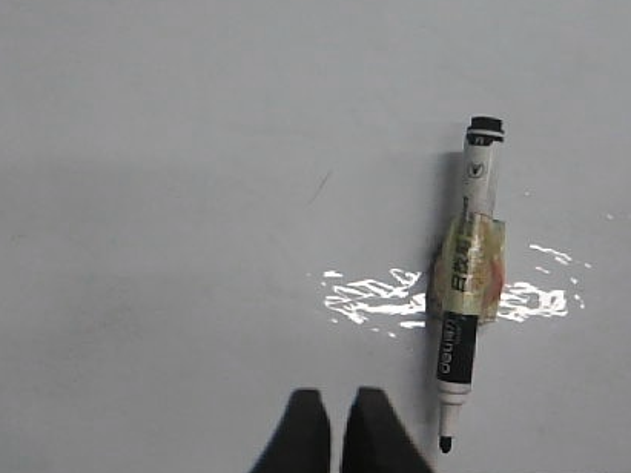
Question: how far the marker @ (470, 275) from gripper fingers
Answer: It measures 8in.

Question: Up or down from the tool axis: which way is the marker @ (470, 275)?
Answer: It's down in the gripper's frame.

